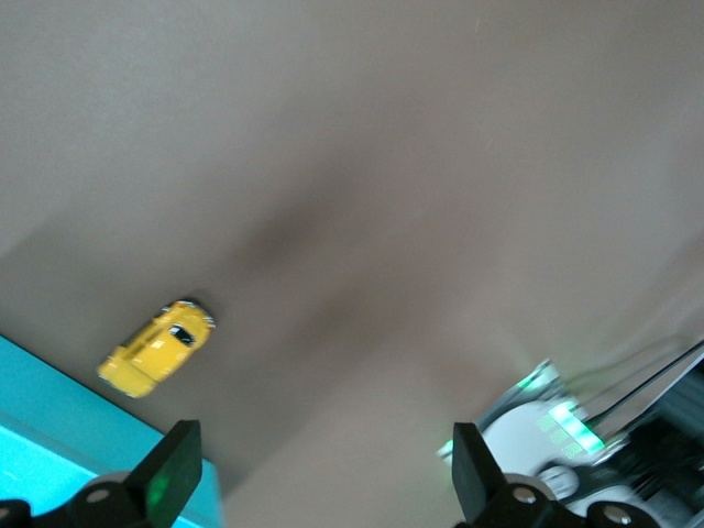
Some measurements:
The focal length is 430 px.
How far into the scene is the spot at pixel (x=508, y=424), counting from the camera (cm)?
58.2 cm
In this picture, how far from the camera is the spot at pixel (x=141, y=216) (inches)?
14.4 in
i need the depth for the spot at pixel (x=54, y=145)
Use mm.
329 mm
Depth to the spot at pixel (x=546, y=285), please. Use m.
0.542 m
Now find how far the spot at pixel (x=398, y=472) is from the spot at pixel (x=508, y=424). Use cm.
16.4 cm
